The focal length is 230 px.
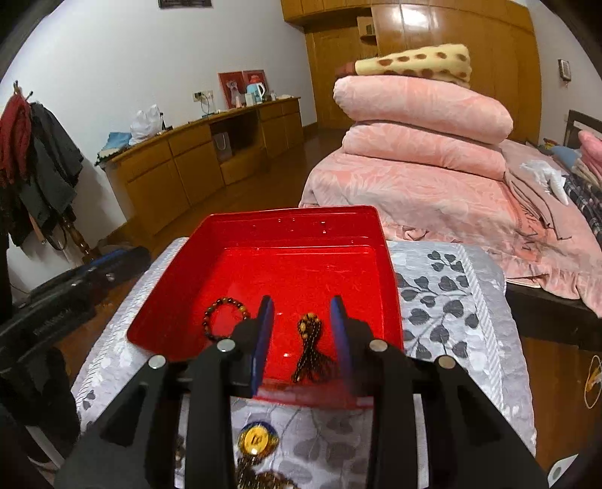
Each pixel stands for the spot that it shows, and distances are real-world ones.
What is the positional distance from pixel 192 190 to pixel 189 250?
1.48 m

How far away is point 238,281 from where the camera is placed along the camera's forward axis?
0.31 metres

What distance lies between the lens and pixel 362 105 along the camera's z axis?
0.67 meters

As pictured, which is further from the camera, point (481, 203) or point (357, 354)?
point (481, 203)

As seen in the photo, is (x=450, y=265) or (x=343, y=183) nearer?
(x=450, y=265)

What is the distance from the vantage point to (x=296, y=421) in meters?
0.16

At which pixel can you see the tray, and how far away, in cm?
(263, 230), 33.6 cm

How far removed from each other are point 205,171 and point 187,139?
0.30m

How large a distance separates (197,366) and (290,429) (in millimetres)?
151

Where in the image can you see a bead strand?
[310,348]

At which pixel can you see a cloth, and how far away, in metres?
[444,297], 0.236 metres

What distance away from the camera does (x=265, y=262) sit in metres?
0.33

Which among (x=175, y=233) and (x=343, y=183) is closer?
(x=343, y=183)

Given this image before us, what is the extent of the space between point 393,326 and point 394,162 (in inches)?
27.71

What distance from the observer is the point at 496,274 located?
24.1 cm

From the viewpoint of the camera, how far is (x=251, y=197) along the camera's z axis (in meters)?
1.63

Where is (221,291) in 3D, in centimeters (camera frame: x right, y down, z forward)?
(-11.0, 6.0, 29.9)

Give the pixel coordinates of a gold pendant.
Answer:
(258,438)

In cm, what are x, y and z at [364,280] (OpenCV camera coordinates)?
(7.9, 4.2, 28.3)

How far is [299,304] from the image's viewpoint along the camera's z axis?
267mm

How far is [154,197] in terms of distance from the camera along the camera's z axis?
4.241ft
